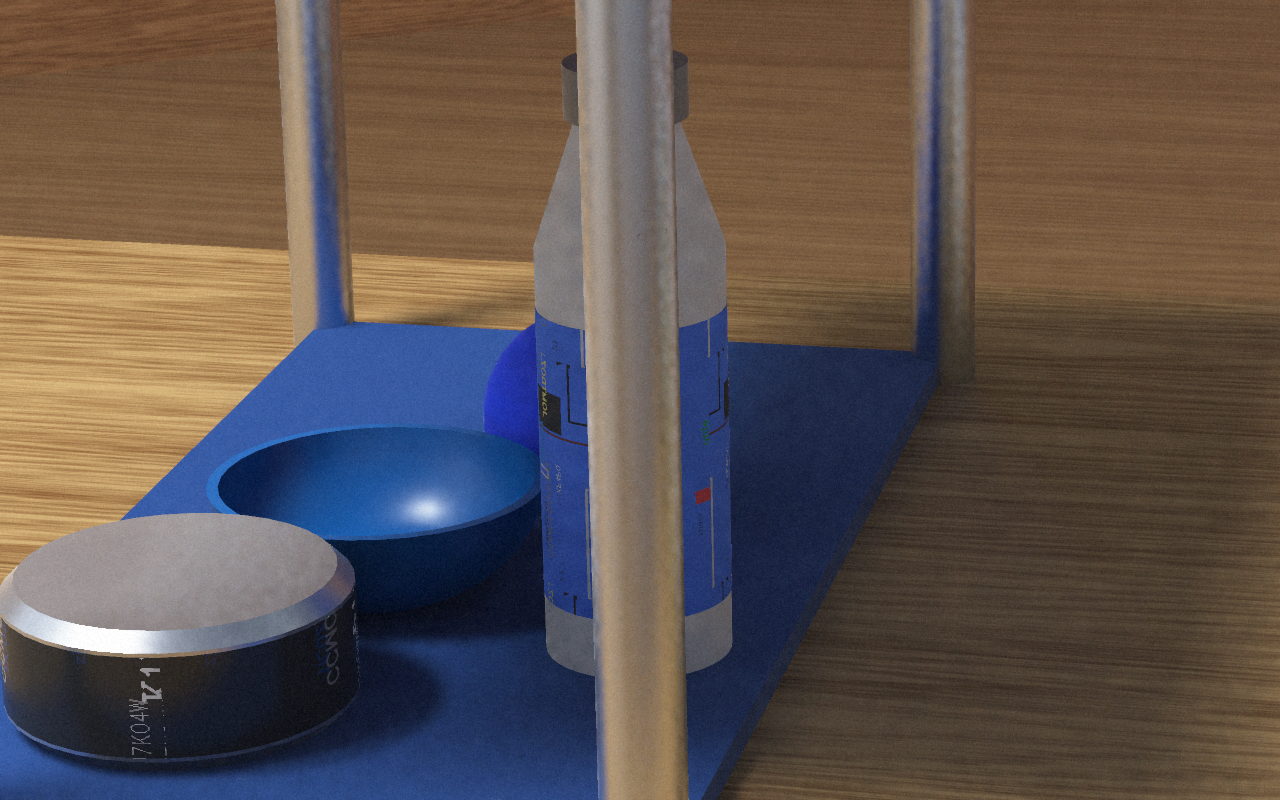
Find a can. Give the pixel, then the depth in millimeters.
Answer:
(179, 641), 929 millimeters

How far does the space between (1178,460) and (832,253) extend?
251.7cm

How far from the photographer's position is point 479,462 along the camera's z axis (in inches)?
42.13

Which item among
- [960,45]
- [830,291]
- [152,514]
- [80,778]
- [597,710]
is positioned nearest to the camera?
[597,710]

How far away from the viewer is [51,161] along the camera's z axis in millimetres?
4016

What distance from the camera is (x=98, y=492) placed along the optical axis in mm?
1142

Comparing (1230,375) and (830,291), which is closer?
(1230,375)

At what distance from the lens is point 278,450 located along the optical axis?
106.8cm

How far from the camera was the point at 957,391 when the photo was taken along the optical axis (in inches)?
47.54

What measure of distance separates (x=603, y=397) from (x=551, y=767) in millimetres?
142

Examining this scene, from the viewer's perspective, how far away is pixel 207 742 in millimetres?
936

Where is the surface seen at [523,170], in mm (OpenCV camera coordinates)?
(-113, -222, 3945)

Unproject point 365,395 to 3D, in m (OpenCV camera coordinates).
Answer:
(-0.081, -0.001, 1.194)

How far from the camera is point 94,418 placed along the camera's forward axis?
3.945 feet

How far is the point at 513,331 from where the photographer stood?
124.9 cm

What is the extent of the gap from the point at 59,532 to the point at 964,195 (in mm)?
284

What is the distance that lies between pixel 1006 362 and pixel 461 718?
319 millimetres

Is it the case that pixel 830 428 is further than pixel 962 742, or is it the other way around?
pixel 830 428
